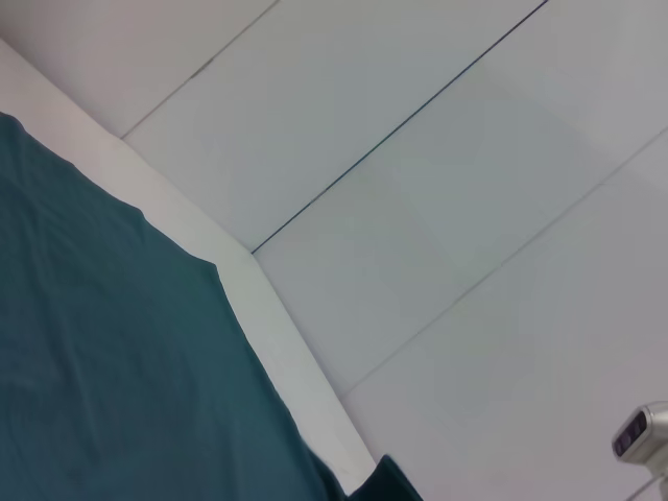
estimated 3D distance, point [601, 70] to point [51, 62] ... 85.6 cm
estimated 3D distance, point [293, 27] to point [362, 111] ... 23.0 cm
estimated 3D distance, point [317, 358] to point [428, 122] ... 48.9 cm
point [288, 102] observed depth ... 110.8 cm
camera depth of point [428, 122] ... 120.7 cm
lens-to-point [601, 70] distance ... 106.5 cm
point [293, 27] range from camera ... 101.9 cm
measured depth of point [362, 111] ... 119.2 cm
